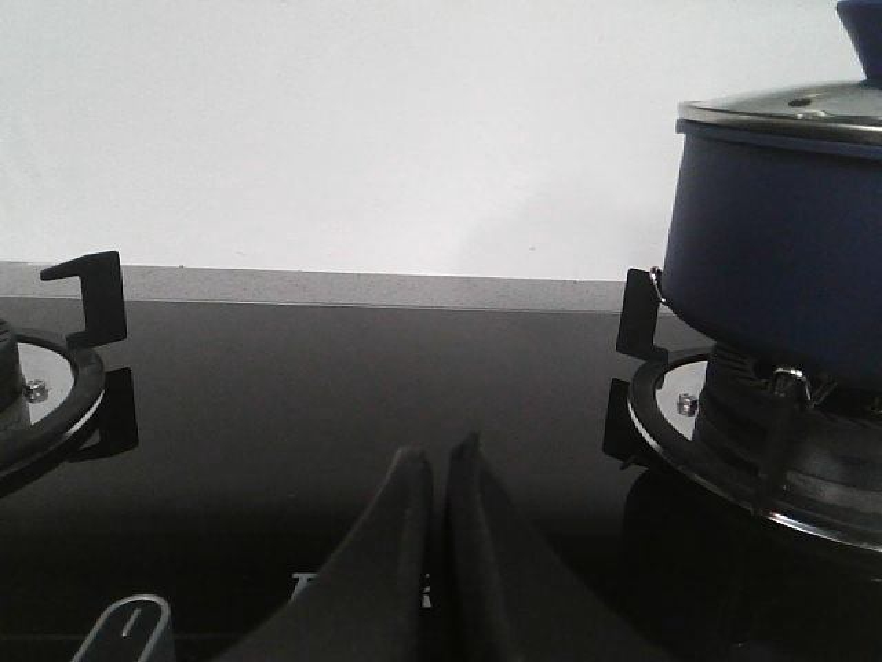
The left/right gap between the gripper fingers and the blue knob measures 17.0 centimetres to the right.
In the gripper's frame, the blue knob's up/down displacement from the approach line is 7.6 centimetres up.
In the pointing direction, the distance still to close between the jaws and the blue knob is 18.7 centimetres.
